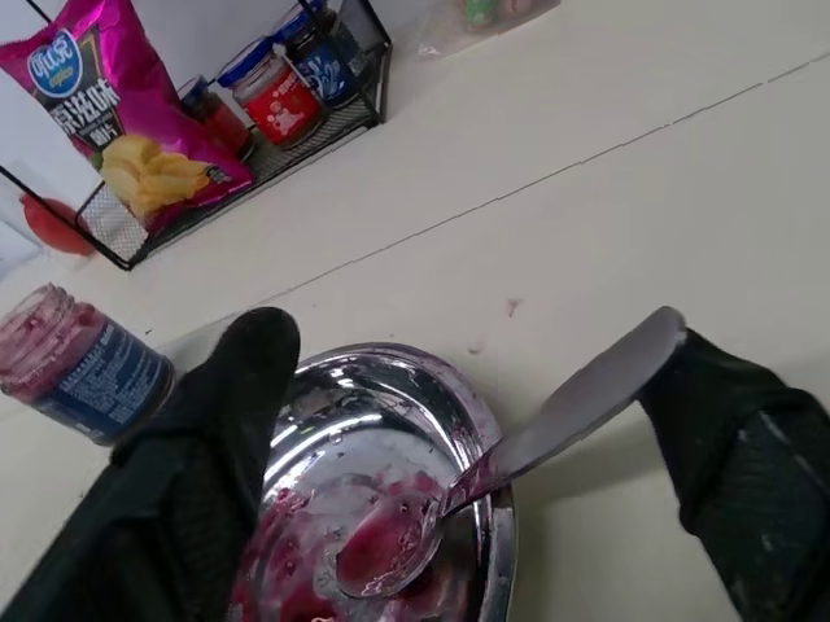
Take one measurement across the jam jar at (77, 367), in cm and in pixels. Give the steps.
Actual size ≈ 5.5 cm
Endpoints: (50, 417), (107, 316)
Apparent size = sqrt((107 - 50)^2 + (417 - 316)^2) = 116 px
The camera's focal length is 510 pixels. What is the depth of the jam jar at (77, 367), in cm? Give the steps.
Distance from the camera = focal length * actual size / apparent size = 510 * 5.5 / 116 = 24.2 cm
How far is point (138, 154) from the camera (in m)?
0.422
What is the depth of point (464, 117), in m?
0.320
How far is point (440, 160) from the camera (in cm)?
30.1
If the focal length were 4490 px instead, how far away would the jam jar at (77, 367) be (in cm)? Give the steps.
Distance from the camera = focal length * actual size / apparent size = 4490 * 5.5 / 116 = 212.9 cm
